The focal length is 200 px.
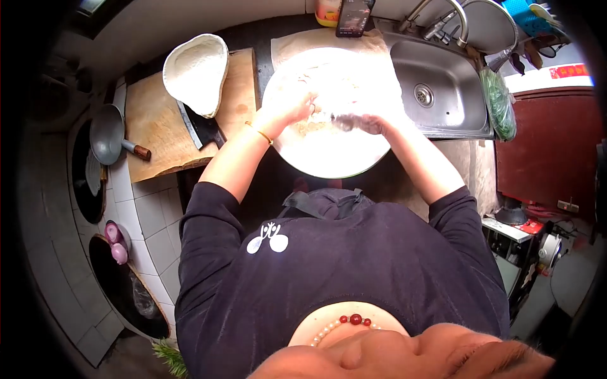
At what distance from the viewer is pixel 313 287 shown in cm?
18.7

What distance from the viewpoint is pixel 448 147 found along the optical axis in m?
1.380

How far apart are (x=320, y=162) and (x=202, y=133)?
296 millimetres

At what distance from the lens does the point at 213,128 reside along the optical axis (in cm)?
40.2

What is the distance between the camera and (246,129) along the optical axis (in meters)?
0.290

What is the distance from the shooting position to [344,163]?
403 mm

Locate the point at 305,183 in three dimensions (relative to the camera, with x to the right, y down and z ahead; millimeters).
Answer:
(-52, -33, 1260)

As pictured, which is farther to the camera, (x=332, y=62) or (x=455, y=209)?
(x=332, y=62)

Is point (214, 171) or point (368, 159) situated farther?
point (368, 159)

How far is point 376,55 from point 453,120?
0.506m

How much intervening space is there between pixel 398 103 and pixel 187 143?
573 mm

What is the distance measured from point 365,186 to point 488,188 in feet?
4.919

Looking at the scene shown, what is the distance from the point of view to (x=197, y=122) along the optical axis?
40.1 centimetres

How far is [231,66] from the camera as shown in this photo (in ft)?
1.262

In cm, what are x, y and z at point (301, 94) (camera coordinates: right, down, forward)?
(-2.4, -17.6, 33.3)

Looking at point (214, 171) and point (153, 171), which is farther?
point (153, 171)

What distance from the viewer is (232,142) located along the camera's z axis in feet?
0.910

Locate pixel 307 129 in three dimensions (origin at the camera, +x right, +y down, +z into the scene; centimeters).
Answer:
(-1.7, -14.7, 46.6)

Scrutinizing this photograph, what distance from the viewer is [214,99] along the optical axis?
34.9cm

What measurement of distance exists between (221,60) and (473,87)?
0.944 meters

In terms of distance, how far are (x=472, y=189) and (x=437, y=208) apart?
1815 mm
